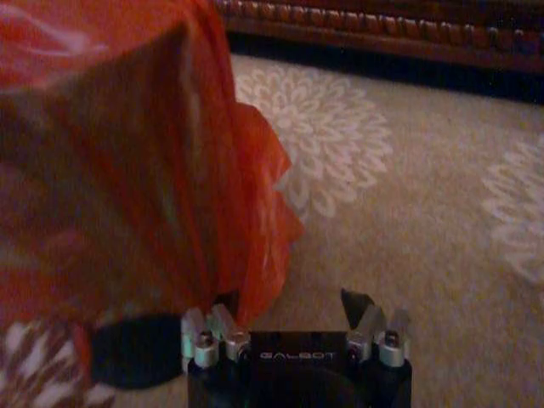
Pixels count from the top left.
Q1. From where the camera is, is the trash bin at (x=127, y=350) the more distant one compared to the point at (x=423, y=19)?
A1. no

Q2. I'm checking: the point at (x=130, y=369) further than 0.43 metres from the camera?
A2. no

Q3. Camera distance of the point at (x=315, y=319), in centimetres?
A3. 35.3 centimetres

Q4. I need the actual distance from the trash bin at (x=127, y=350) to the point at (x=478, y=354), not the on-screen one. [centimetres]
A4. 40.9 centimetres

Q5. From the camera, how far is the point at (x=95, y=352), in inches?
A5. 13.0 inches

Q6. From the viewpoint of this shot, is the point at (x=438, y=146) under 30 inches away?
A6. yes

